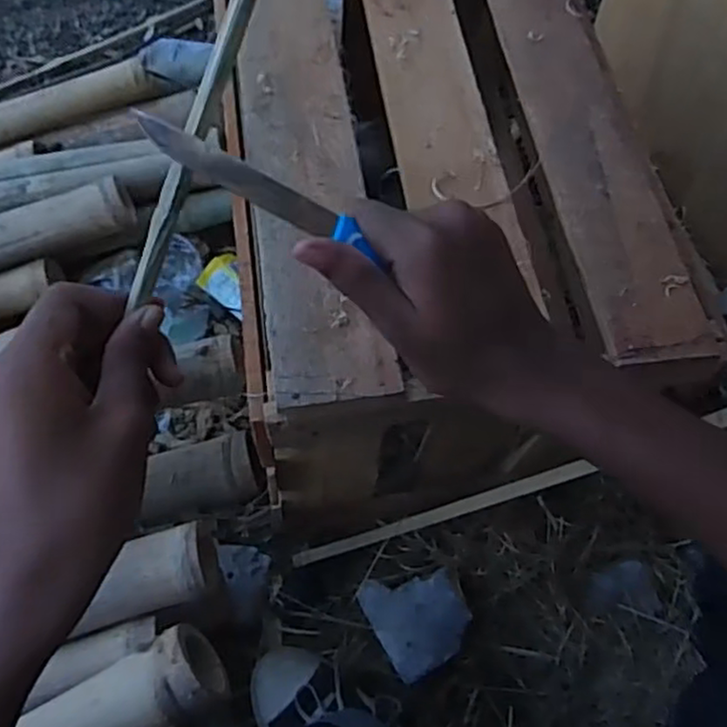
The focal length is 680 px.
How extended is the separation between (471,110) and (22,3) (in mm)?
1090

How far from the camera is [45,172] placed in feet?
3.166

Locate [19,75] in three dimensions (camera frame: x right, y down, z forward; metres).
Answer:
(-0.570, -0.478, 1.224)

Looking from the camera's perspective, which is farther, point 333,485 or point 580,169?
point 333,485

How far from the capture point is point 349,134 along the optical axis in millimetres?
570

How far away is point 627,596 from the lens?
0.707 meters

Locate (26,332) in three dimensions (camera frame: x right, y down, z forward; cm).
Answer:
(-13.1, -1.1, 28.3)

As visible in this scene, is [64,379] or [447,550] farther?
[447,550]

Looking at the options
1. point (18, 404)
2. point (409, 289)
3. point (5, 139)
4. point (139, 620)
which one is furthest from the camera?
point (5, 139)

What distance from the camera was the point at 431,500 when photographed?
74.7 centimetres

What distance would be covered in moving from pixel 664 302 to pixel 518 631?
412 millimetres

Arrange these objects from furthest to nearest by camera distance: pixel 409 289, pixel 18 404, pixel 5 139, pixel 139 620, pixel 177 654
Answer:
pixel 5 139 > pixel 139 620 > pixel 177 654 > pixel 409 289 > pixel 18 404

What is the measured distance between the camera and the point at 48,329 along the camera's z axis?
0.944 feet

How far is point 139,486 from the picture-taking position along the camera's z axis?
0.980ft

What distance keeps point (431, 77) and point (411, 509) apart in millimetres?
445

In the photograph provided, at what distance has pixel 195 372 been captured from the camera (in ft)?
2.432

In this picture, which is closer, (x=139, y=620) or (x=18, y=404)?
(x=18, y=404)

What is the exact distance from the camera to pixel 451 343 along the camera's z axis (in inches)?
11.91

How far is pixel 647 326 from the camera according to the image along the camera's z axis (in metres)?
0.498

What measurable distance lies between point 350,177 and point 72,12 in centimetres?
101.1

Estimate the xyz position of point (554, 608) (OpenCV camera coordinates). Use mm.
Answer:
(209, 268, 716)

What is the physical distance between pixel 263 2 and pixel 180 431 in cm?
52.4

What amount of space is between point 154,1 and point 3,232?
0.600 m
